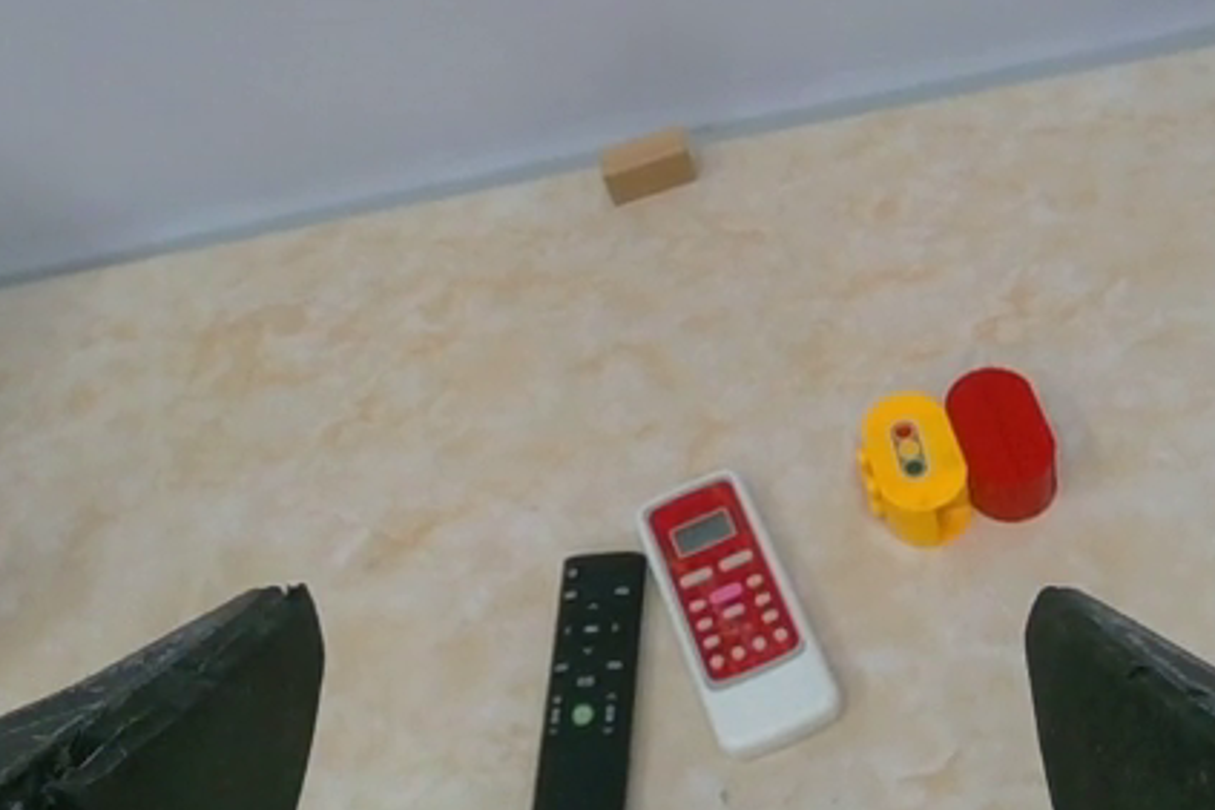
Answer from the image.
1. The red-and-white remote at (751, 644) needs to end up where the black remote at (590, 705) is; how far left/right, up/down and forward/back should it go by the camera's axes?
68 millimetres left / 27 millimetres down / 6 millimetres forward.
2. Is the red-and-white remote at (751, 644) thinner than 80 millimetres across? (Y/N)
Y.
